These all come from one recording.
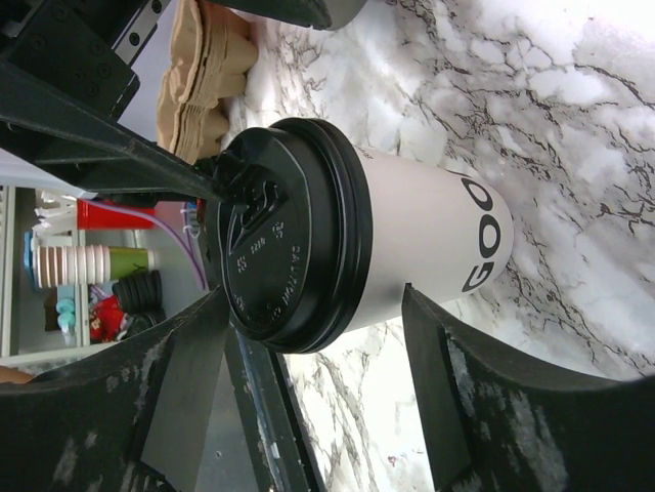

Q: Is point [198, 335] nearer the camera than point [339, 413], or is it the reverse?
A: Point [198, 335] is in front.
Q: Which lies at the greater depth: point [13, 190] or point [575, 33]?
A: Point [13, 190] is more distant.
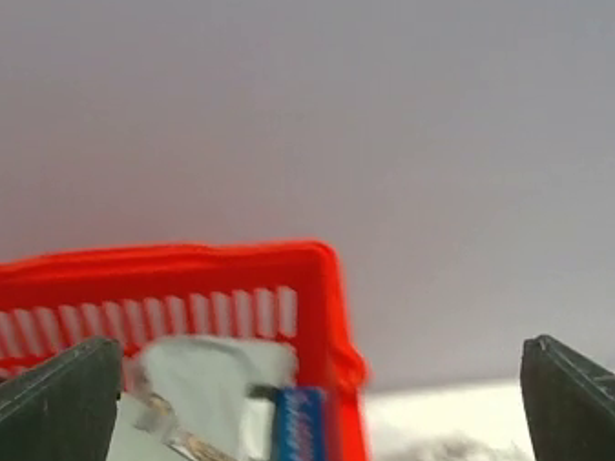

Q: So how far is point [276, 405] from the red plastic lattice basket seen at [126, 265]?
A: I get 5.9in.
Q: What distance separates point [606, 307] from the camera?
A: Approximately 26.6in.
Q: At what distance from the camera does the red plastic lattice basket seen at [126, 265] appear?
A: It's 20.3in away.
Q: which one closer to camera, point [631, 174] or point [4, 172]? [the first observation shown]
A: Looks like point [631, 174].
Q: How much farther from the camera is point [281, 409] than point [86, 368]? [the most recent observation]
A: Roughly 12.8in.
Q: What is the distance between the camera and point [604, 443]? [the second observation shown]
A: Close to 3.9in.
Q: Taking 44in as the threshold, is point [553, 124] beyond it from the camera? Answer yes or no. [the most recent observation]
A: no
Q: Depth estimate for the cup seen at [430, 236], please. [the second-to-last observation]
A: 6.0in from the camera.
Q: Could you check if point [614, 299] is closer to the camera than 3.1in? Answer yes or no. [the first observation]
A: no
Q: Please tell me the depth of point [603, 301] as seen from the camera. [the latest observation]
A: It's roughly 26.4in from the lens.
